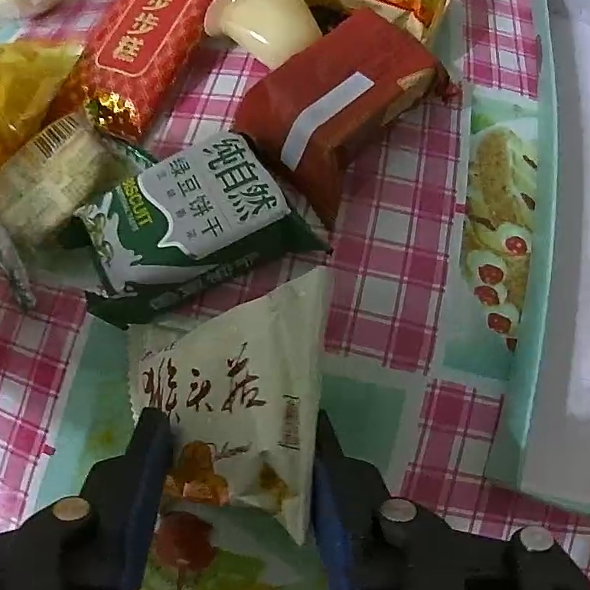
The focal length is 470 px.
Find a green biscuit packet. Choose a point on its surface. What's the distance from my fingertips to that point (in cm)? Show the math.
Where the fingertips would meet: at (231, 425), depth ≈ 12.9 cm
Green biscuit packet: at (188, 224), depth ≈ 14.4 cm
Ahead = object depth - fingertip depth = 14.4 - 12.9 = 1.5 cm
Right of the fingertips ≈ -1.3 cm
Down from the fingertips ≈ -5.9 cm
Distance = sqrt(ahead^2 + right^2 + down^2) = sqrt(1.5^2 + (-1.3)^2 + (-5.9)^2) = 6.2 cm
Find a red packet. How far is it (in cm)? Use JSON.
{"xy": [142, 25], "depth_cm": 18.9}
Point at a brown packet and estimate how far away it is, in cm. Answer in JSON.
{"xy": [341, 94], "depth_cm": 14.8}
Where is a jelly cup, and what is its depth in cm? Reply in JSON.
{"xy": [259, 11], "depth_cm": 16.2}
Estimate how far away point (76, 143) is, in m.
0.17
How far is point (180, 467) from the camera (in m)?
0.11
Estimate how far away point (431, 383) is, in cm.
14.1
